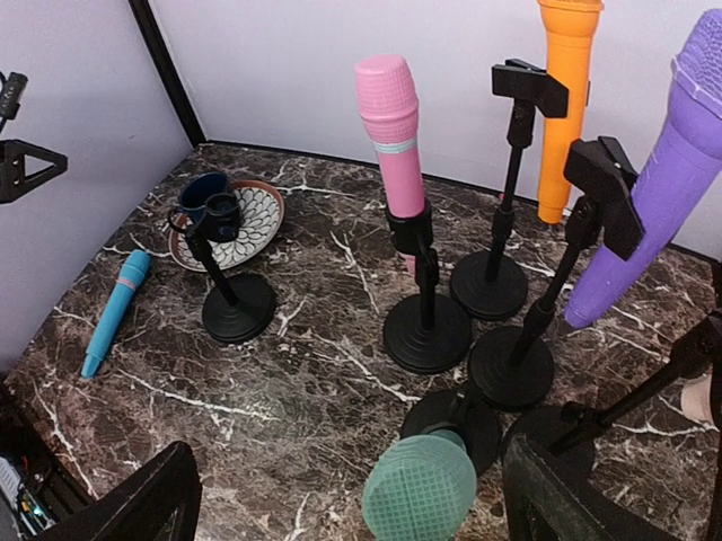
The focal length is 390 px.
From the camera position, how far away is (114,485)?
0.393 meters

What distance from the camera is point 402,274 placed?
0.542 m

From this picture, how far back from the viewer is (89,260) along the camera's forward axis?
2.349 feet

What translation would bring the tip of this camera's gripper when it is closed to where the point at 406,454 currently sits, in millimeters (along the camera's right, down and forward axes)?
(21, 17, 39)

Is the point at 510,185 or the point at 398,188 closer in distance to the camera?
the point at 398,188

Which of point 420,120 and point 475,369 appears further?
point 420,120

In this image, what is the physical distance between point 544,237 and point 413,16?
1.256ft

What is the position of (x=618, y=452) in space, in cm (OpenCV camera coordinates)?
(31.3, 21.2, 34.1)

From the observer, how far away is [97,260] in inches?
26.13

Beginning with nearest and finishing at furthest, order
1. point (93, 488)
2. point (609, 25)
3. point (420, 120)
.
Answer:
1. point (609, 25)
2. point (93, 488)
3. point (420, 120)

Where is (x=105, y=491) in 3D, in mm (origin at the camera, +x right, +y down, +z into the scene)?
(-329, 297, 388)

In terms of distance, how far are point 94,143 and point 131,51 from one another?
217 millimetres

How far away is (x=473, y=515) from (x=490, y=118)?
1.769 feet

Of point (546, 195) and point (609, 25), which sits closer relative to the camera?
point (546, 195)

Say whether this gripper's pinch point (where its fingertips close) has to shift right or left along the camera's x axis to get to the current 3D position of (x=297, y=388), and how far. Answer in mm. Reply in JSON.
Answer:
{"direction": "left", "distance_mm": 66}

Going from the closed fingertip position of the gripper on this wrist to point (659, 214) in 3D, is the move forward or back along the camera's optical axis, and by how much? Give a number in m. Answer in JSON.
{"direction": "forward", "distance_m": 0.052}

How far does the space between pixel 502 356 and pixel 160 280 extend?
0.539 m

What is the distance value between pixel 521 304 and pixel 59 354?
29.34 inches

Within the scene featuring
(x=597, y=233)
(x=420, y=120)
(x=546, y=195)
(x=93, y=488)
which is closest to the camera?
(x=597, y=233)

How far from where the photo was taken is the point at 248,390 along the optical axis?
465 millimetres

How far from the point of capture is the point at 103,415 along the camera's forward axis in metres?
0.460

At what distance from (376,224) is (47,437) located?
0.639m

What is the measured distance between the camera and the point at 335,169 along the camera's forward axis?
708mm

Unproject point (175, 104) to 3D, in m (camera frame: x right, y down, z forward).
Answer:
(-0.418, -0.398, 0.799)

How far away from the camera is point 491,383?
41.0cm

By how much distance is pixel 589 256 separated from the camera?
511 millimetres

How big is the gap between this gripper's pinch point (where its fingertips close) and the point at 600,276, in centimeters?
19.8
